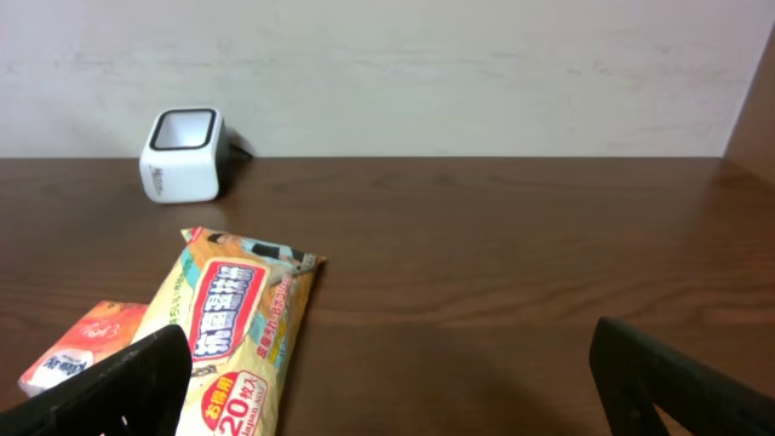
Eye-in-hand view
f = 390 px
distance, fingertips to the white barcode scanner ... 44.6 cm.
